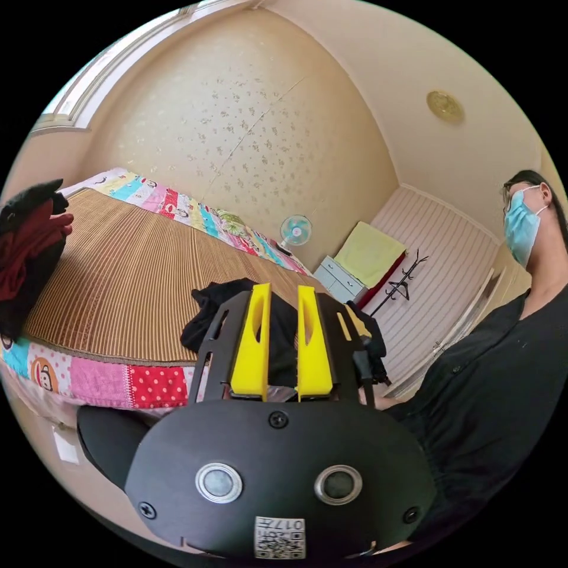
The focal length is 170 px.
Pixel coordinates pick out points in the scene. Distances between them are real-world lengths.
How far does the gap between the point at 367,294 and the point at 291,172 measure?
7.235ft

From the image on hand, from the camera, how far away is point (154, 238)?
560 mm

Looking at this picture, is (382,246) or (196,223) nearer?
(196,223)

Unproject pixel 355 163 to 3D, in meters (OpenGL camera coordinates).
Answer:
(1.034, 1.888, -1.947)

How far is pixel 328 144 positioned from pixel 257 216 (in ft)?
4.41

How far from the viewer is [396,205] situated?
2637 millimetres

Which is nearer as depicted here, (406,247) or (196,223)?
(196,223)

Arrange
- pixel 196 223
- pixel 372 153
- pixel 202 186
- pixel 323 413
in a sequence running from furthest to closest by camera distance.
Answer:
1. pixel 372 153
2. pixel 202 186
3. pixel 196 223
4. pixel 323 413

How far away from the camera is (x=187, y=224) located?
880 millimetres

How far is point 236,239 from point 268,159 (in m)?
1.03

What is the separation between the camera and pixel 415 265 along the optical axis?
225.5cm

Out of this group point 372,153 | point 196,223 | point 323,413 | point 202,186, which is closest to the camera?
point 323,413

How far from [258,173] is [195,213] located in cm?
86.9

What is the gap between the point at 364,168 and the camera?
2.06 metres

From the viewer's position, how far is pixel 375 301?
2693 mm

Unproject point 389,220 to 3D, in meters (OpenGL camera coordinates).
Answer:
(1.999, 1.328, -2.702)

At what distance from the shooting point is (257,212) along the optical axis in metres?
1.84

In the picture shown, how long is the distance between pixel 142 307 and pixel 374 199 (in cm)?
351.4

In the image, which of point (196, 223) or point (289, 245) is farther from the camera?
point (289, 245)

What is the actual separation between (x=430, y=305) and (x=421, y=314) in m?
0.21

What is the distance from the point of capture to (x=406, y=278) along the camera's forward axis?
2341 millimetres

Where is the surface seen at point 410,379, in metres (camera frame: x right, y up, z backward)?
(1.539, -1.108, -1.531)

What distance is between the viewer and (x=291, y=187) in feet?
6.00
